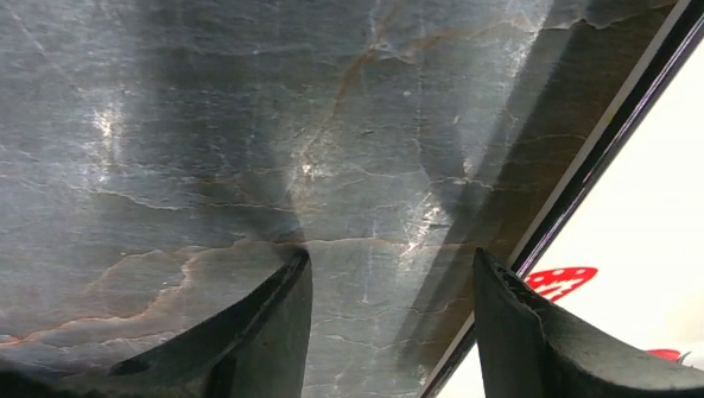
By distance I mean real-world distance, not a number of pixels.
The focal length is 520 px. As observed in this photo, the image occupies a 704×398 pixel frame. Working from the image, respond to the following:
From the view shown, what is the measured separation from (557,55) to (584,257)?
0.281 ft

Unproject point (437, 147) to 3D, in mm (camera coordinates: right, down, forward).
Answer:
(21, -12, 122)

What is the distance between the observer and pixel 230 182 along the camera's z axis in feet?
0.397

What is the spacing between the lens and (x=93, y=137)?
0.349 ft

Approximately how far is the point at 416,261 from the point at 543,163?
50 mm

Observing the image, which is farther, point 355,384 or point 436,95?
point 355,384

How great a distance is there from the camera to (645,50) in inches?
4.24

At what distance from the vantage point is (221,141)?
4.39 inches

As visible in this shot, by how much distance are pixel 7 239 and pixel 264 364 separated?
0.246 ft

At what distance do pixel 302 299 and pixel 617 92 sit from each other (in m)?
0.090

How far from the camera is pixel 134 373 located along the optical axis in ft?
0.231

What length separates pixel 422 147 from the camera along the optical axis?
12.2cm

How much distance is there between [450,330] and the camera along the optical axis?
20.2 centimetres

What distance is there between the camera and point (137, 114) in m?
0.104

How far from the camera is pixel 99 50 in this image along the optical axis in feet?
0.304

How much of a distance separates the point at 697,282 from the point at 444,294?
0.110m

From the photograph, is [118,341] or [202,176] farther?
[118,341]

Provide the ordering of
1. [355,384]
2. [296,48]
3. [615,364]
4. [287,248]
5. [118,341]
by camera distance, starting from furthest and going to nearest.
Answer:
[355,384] > [118,341] > [287,248] > [296,48] > [615,364]

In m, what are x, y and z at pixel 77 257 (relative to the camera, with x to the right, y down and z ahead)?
(-0.067, 0.014, 0.133)

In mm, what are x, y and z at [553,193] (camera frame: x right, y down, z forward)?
(58, -2, 143)

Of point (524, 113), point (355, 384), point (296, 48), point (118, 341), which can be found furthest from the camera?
point (355, 384)

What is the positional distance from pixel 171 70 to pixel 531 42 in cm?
7.0

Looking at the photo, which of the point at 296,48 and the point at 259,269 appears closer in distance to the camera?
the point at 296,48
